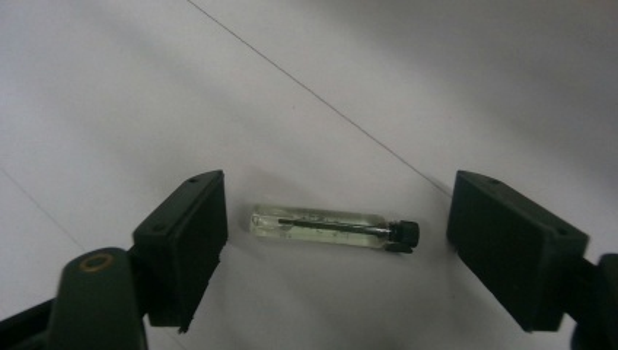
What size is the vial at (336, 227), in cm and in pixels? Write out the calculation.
Real size ~ 5.3 cm
Opposite edges: (251, 217), (419, 237)
Apparent size = sqrt((419 - 251)**2 + (237 - 217)**2) = 169 px
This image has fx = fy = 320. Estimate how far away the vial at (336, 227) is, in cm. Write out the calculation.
Distance = focal length * real size / apparent size = 320 * 5.3 / 169 = 10.0 cm
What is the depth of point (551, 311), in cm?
6.2
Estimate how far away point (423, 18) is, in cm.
11.8
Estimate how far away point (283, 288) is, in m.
0.10
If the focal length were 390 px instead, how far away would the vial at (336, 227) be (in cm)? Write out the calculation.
Distance = focal length * real size / apparent size = 390 * 5.3 / 169 = 12.2 cm
